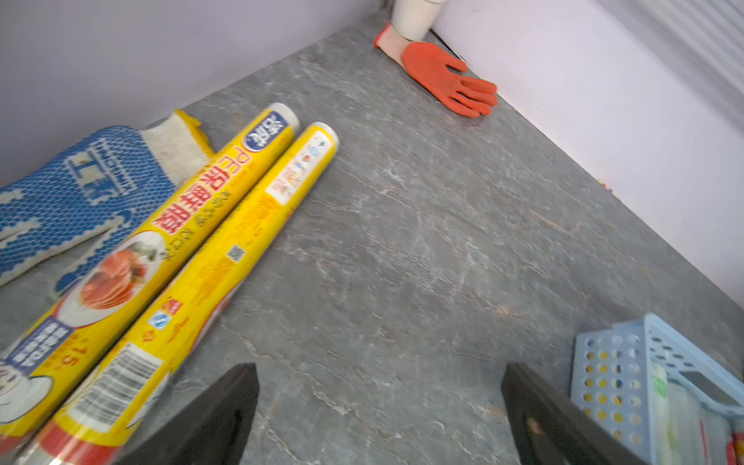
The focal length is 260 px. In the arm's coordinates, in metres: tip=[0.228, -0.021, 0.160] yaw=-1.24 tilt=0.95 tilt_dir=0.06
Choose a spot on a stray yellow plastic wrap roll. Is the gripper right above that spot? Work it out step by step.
Stray yellow plastic wrap roll: at (91, 427)
Spot straight below the gripper: (312, 366)
Error right in the picture ≈ -0.129 m
Error up in the picture ≈ -0.027 m
Picture right, in the arm's axes = (cos(yaw), sin(yaw)) = (cos(-1.24), sin(-1.24)) = (0.325, -0.946)
Picture up, in the arm's axes = (-sin(yaw), cos(yaw)) = (0.946, 0.325)
Move = error right × picture right + error up × picture up = -0.129 × (0.325, -0.946) + (-0.027) × (0.946, 0.325) = (-0.067, 0.113) m
New position = tip + move = (0.228, -0.021) + (-0.067, 0.113) = (0.161, 0.092) m
Length of the move = √((-0.067)² + 0.113²) = 0.131 m
Lined up (within 0.02 m)? 0.131 ≥ 0.02, so no
